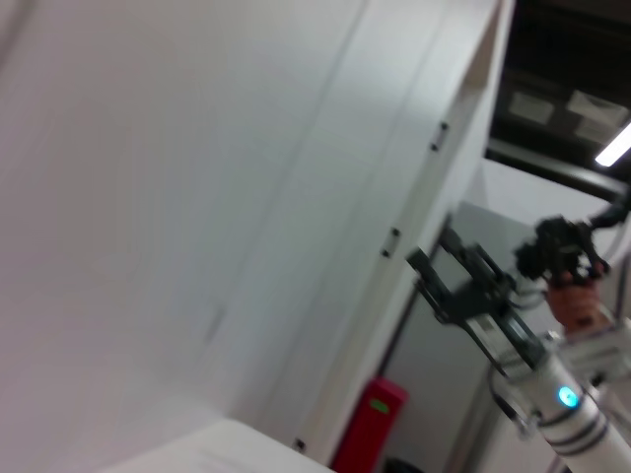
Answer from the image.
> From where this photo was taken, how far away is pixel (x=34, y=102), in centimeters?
approx. 28.9cm
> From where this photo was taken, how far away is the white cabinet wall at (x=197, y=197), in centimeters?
approx. 47.9cm
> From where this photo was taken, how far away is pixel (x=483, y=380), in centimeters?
approx. 330.3cm
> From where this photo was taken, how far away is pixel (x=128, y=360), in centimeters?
approx. 49.7cm
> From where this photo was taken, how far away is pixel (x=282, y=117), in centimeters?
approx. 56.6cm
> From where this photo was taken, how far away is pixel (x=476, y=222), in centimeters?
approx. 320.1cm
